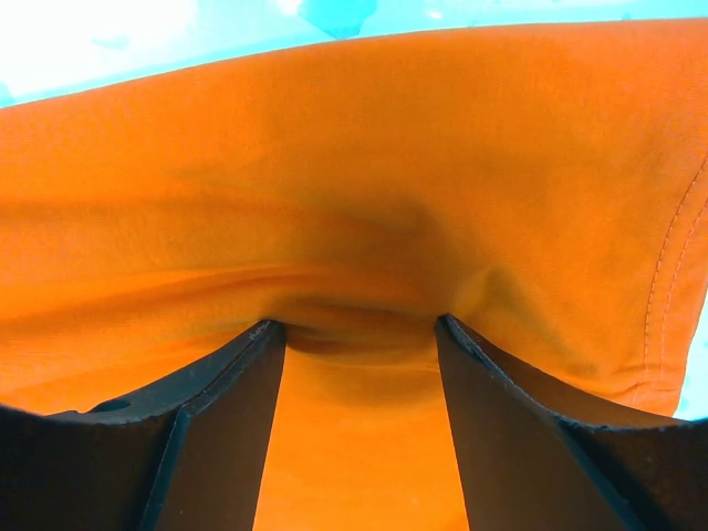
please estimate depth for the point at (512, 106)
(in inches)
Around 4.5 in
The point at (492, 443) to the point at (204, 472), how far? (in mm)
Around 55 mm
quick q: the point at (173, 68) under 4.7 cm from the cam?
No
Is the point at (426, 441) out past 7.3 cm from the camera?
Yes
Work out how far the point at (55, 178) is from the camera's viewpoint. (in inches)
Around 4.8 in
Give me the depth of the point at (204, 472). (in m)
Around 0.076 m
